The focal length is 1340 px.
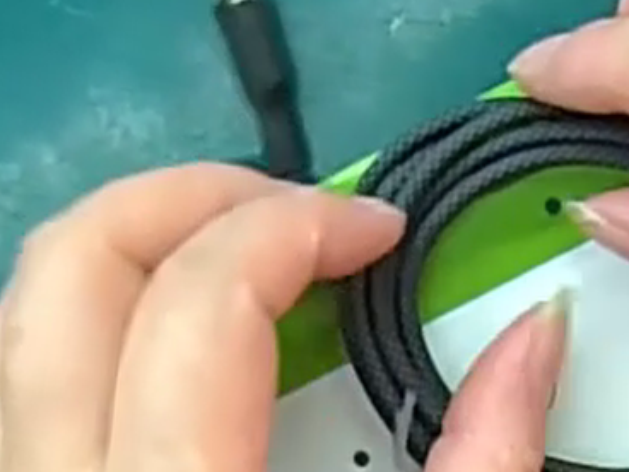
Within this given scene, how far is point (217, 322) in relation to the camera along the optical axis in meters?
0.193

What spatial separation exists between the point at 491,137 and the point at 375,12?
0.121ft

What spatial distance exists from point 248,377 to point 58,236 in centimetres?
3.9

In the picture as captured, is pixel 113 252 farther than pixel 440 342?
No

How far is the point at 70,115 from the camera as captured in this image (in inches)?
10.10

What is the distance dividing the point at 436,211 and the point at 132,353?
2.48 inches

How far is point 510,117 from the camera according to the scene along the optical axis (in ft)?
0.746

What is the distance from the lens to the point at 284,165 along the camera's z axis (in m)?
0.244

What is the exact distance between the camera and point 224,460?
190 mm

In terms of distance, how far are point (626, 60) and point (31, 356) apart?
0.101m

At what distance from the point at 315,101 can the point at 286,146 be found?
0.045ft

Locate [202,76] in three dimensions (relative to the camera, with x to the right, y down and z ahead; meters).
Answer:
(-0.021, -0.030, 0.252)

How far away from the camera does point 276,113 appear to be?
241 millimetres

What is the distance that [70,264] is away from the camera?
0.674ft

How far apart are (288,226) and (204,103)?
0.056 m

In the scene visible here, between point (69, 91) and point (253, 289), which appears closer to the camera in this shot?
point (253, 289)

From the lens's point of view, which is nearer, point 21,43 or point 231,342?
point 231,342

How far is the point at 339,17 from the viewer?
0.249m

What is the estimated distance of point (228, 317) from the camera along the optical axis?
193 millimetres

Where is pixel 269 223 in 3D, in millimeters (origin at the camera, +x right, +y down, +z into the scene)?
(-7, -2, 204)

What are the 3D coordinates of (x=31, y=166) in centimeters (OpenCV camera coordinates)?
(-5.4, -1.3, 25.9)
